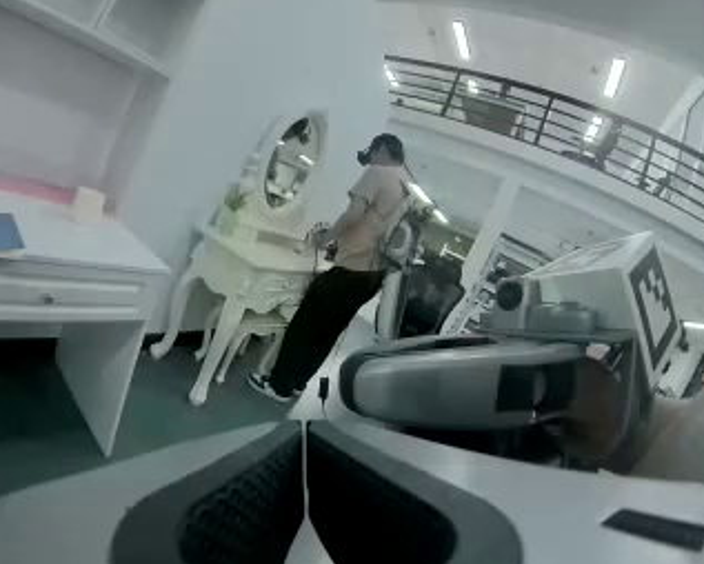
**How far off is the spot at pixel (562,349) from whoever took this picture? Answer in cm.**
15.2 cm

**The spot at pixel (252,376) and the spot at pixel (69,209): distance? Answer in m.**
1.350 m

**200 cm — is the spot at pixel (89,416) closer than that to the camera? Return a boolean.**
True

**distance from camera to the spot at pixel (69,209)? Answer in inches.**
31.4 in

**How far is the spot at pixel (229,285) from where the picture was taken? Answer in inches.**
55.4 in

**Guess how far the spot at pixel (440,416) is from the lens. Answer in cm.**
13.5 cm

